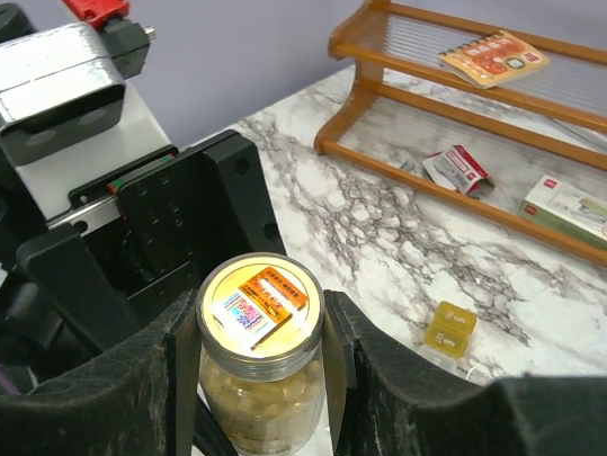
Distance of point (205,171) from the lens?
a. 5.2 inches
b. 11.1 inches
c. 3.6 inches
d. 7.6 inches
d.
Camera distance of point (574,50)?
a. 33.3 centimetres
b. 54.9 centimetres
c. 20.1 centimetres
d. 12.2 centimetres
b.
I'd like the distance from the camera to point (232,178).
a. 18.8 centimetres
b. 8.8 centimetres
a.
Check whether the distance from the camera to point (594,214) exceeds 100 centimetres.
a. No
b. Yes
a.
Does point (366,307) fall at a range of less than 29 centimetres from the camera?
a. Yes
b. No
b.
